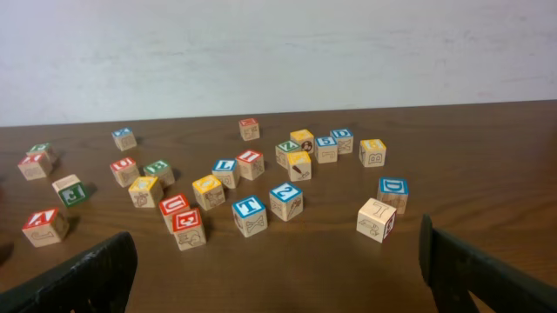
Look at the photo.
Which object, pixel (234, 93) or pixel (310, 291), has more distance to the camera? Tell me briefly. Answer: Pixel (234, 93) is more distant.
I want to know how far pixel (174, 87) is from the camera. Tell me briefly. Answer: About 60.3 cm.
Which has more distance from the camera: pixel (527, 287) or pixel (248, 46)? Tell me briefly. Answer: Pixel (248, 46) is more distant.
So how far away from us is pixel (86, 280) in this picture? Tell me briefly. Answer: 6.8 cm or so.
